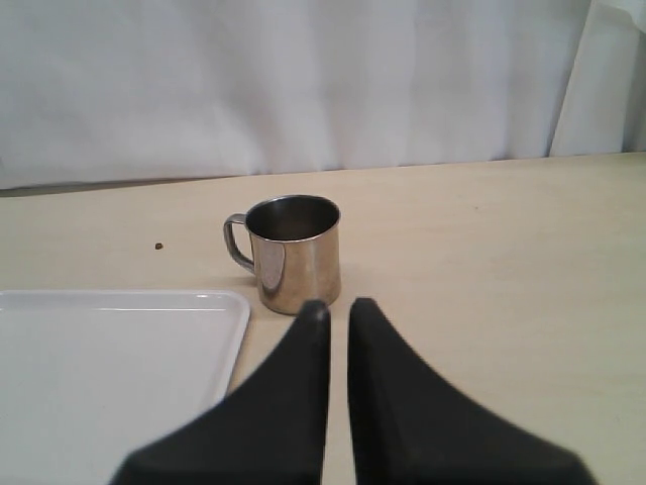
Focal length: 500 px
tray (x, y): (102,354)
